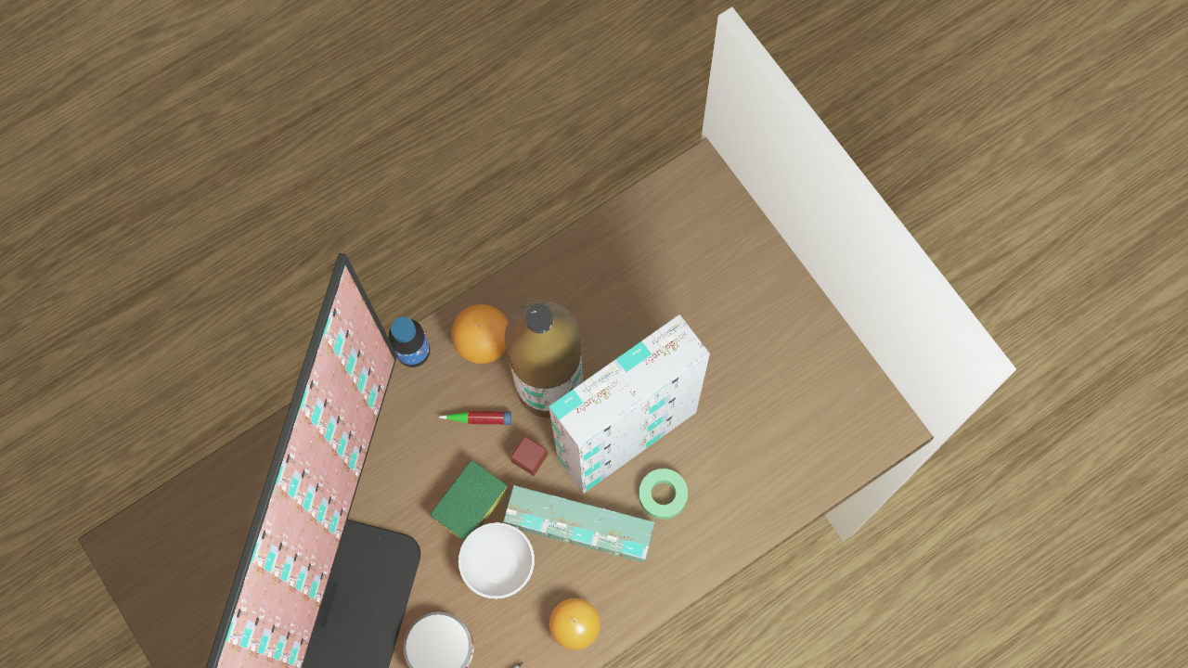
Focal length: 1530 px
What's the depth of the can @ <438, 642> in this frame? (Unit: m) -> 1.89 m.
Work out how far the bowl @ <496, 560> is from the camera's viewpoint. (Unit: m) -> 1.95 m.
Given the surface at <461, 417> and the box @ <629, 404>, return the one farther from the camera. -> The surface at <461, 417>.
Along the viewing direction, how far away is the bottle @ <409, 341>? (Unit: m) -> 1.94 m.
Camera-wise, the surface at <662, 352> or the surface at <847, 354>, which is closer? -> The surface at <662, 352>.
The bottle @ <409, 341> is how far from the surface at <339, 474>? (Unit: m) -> 0.25 m.
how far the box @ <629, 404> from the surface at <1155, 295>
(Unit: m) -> 1.61 m.
